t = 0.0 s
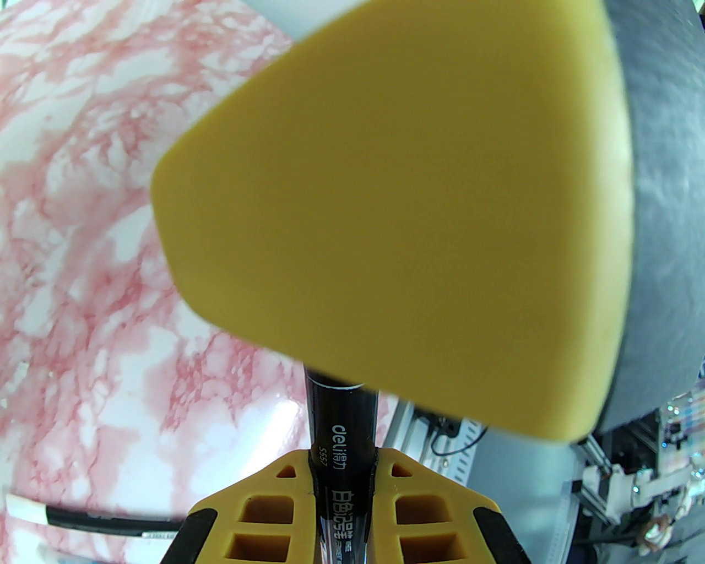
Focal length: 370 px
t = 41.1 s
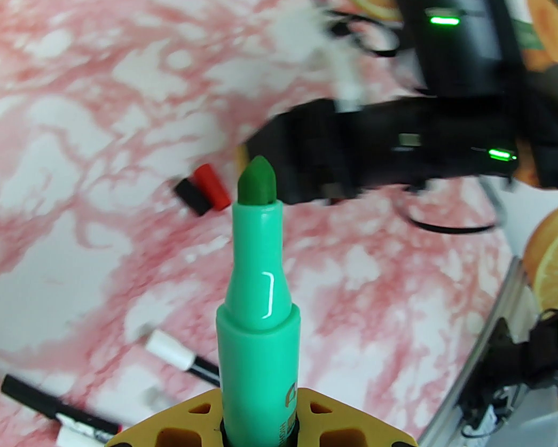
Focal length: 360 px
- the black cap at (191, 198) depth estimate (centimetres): 26.9
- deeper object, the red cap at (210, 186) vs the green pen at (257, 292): red cap
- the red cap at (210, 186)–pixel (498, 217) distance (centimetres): 60.0
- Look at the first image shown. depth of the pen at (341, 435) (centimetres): 6.8
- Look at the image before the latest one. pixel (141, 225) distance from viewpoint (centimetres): 25.5
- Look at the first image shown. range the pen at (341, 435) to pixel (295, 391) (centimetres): 23.3
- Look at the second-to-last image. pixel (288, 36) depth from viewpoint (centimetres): 47.5
